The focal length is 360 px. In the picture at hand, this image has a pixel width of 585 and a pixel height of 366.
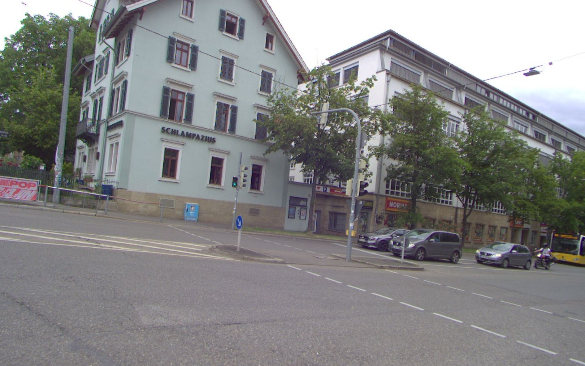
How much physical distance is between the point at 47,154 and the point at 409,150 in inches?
1358

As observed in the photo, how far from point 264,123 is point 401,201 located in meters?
17.0

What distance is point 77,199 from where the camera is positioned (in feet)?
63.3

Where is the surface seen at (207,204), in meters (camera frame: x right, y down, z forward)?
(-5.58, 1.38, 23.27)

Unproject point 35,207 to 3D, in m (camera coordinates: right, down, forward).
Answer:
(-11.88, 1.06, 16.21)

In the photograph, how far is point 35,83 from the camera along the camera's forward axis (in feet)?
109

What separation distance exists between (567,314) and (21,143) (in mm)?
39961

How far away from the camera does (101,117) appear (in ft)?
82.0

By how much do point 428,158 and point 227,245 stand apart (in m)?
19.9

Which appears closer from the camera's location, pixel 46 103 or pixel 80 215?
pixel 80 215

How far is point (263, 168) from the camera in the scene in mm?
25849

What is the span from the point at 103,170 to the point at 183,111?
6.79 meters

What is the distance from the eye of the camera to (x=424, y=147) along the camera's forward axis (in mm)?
27637

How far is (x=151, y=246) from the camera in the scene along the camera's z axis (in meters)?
9.98

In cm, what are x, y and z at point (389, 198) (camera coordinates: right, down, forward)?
(902, 142, 3325)

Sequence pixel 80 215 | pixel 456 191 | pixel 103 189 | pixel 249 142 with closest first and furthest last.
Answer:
pixel 80 215 < pixel 103 189 < pixel 249 142 < pixel 456 191

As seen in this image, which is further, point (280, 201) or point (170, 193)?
point (280, 201)

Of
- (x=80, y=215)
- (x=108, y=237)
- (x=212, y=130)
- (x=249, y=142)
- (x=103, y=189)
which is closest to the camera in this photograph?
(x=108, y=237)

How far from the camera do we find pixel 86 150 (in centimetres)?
2780

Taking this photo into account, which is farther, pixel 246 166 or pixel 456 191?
pixel 456 191

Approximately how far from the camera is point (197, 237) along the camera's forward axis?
14.6 m

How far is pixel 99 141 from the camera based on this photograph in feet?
81.3

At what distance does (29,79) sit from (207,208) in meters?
26.8
